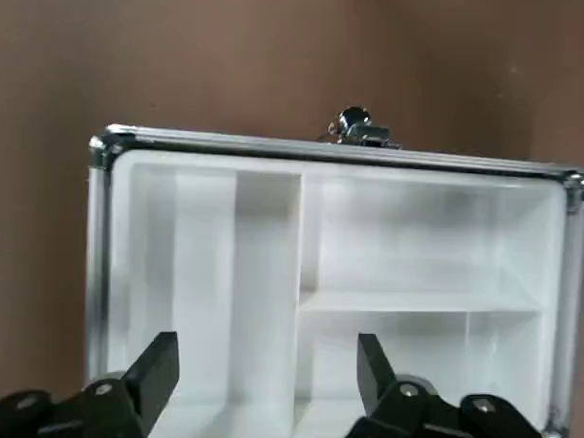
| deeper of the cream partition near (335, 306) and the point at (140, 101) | point at (140, 101) |
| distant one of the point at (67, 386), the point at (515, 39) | point at (515, 39) |
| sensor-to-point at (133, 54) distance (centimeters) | 27 |
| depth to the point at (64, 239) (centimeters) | 27 |
